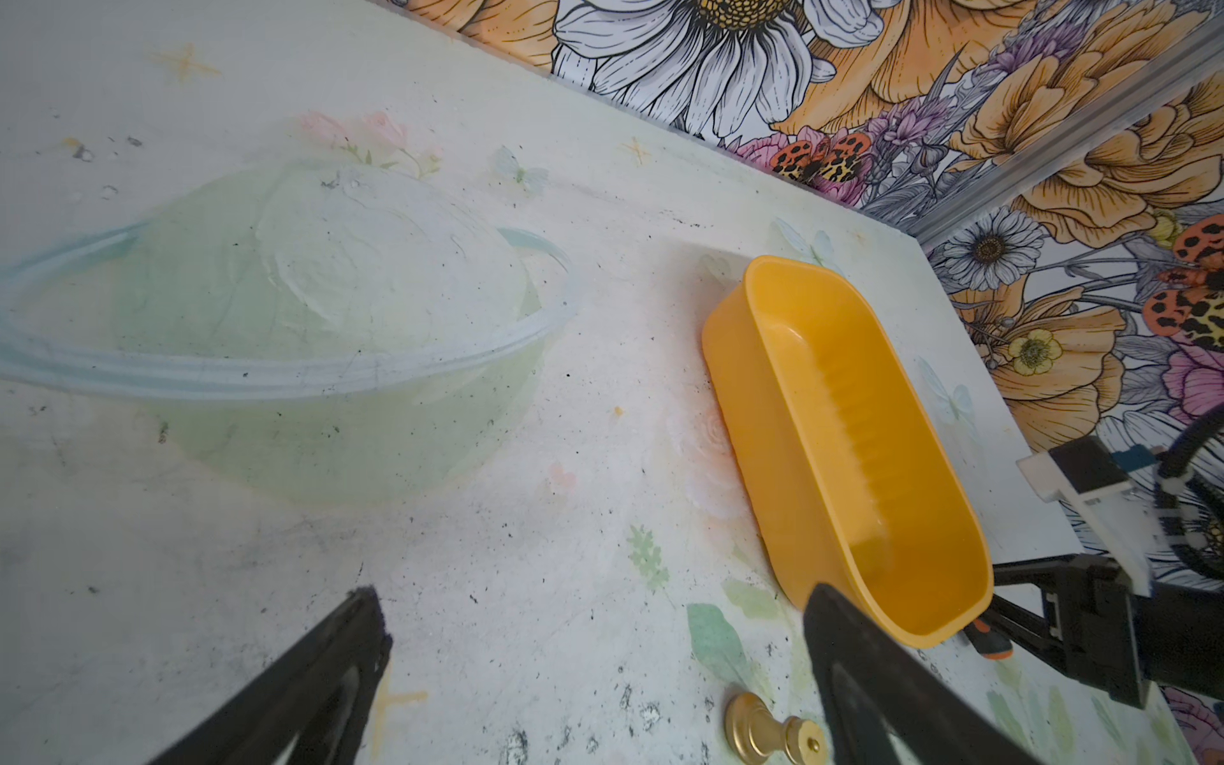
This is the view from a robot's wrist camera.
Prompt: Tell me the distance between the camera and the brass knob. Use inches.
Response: 8.8

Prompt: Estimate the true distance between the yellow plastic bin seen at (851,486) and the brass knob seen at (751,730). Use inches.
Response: 8.5

